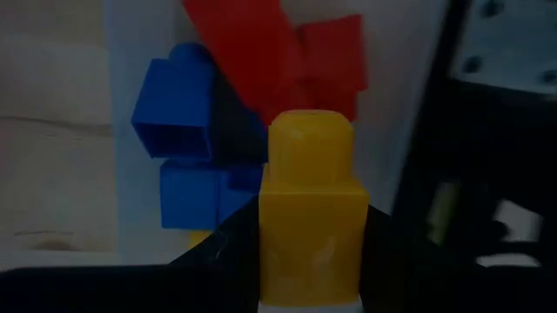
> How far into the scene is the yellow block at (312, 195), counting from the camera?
80 mm
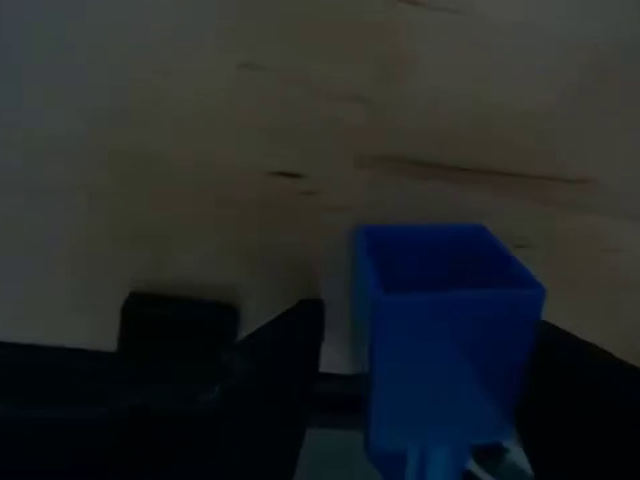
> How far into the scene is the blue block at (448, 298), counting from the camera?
75 mm
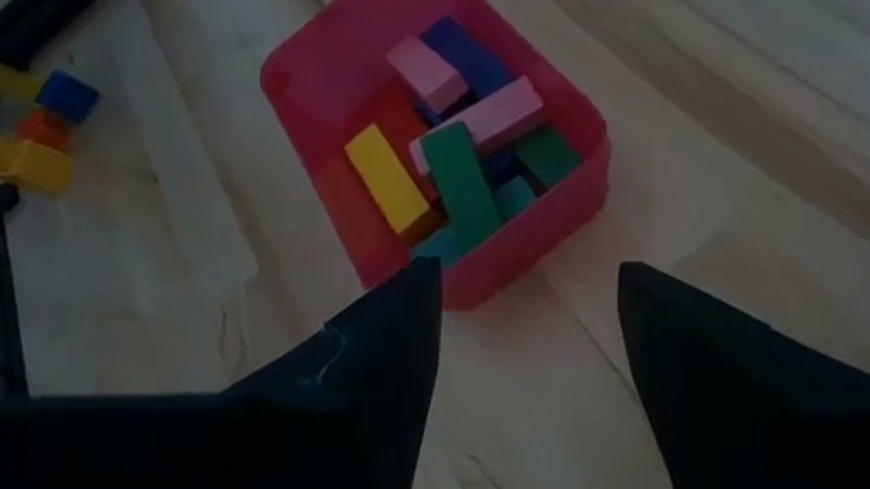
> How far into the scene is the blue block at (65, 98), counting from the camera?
474 mm
